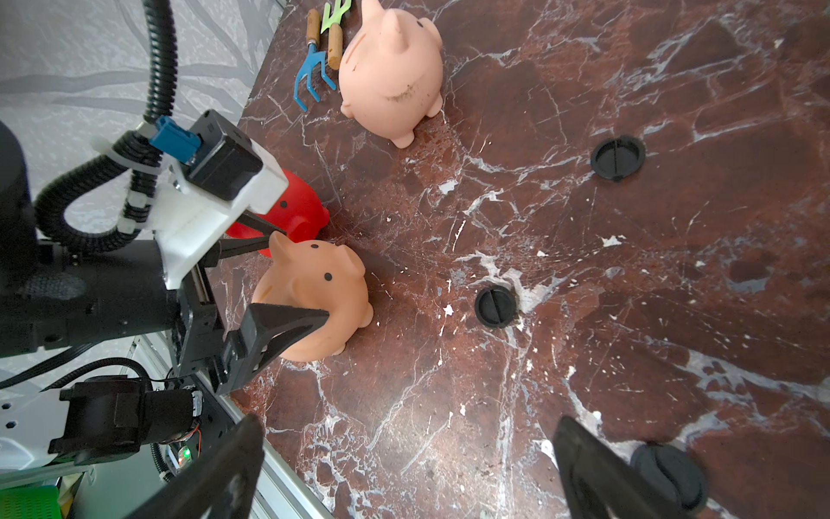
Say whether the arm needs to shift left or right to align with the black ribbed hose at (134, 152).
A: left
B: right
A
From the wrist cam's point of view, where is the peach piggy bank at (390, 67) relative to the gripper's aim, horizontally and vertically?
A: left: 0.017 meters, down: 0.119 meters
B: left: 0.017 meters, up: 0.119 meters
B
What's the approach-axis offset to the black ribbed hose at (134, 152) from the fingertips?
A: 0.124 meters
B: 0.084 meters
B
How far is it, along the gripper's heading, from the fingertips to the peach piggy bank at (390, 67)?
A: 0.269 meters
B: 0.474 meters
A
Would you say the red piggy bank at (298, 213) is left or right of the gripper?
A: left
B: right
A
Is the blue connector positioned less than 0.1 meters from the arm's fingertips?
A: No
B: Yes
A
How far is the red piggy bank at (298, 213) beyond where the jaws currently end, along the gripper axis?
A: 0.140 meters
B: 0.263 meters
C: 0.495 meters
B
